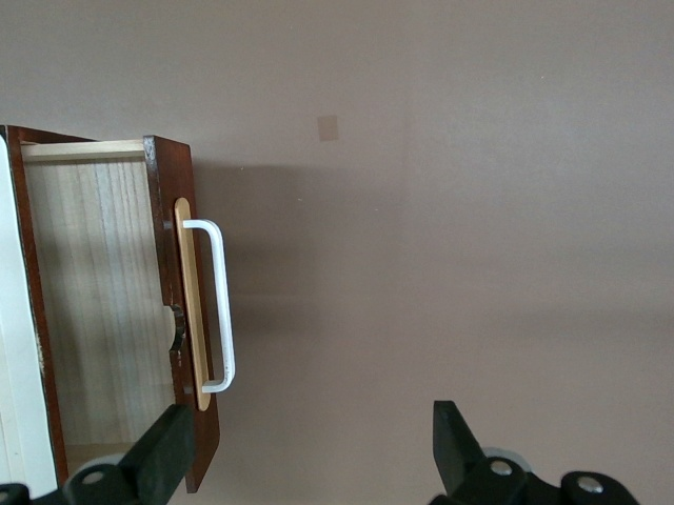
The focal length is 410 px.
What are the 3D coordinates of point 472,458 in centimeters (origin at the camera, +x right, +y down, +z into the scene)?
(3.6, 5.5, 11.1)

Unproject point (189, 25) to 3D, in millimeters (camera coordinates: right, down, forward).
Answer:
(-176, -271, 472)

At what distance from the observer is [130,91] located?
19.28 inches

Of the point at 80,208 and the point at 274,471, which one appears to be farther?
the point at 274,471

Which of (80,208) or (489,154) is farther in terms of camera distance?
(489,154)

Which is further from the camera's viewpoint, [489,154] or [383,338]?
[383,338]

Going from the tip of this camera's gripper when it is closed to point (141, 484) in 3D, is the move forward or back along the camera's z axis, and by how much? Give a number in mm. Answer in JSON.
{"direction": "back", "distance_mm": 53}

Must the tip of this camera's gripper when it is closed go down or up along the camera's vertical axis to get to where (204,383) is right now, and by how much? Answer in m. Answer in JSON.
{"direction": "down", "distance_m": 0.071}

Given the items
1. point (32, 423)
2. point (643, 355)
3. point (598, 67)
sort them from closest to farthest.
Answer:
point (32, 423) → point (598, 67) → point (643, 355)

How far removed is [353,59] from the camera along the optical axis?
471 millimetres

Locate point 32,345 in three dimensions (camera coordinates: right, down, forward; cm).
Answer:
(-25.4, 7.2, 33.4)

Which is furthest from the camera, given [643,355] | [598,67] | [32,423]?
[643,355]

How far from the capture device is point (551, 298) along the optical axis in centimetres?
51.6

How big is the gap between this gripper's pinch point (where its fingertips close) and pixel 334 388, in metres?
0.409

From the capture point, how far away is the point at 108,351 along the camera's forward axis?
0.400m

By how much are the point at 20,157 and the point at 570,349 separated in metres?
0.622

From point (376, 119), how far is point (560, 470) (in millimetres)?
536

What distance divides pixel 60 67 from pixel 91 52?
43 mm

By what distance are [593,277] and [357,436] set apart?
37.3 centimetres

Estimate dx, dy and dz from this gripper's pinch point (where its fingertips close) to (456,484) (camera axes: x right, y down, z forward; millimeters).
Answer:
(46, 13, -47)

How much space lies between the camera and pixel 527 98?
0.471m

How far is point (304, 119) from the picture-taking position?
48.7 centimetres

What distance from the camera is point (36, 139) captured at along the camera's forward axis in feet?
1.109

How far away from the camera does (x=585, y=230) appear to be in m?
0.498

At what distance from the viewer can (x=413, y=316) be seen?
1.734 ft

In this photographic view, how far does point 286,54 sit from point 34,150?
279 mm

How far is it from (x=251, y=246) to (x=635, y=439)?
1.884 feet
